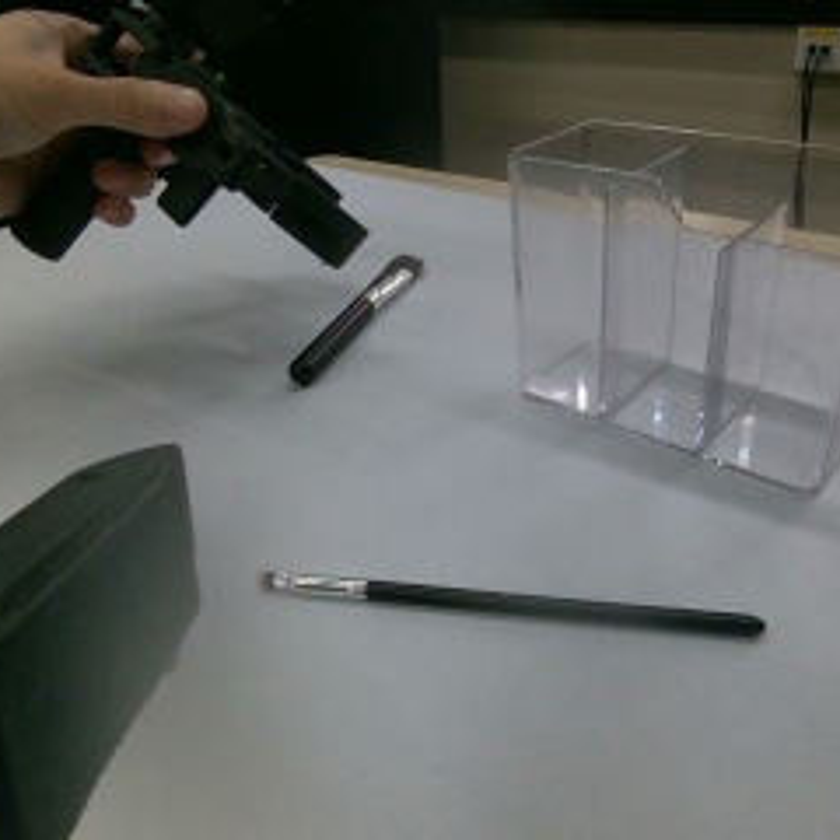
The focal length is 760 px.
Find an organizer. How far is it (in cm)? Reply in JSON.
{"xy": [708, 243], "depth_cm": 23.5}
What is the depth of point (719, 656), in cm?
20.5
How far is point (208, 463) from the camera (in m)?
0.292
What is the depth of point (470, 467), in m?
0.282
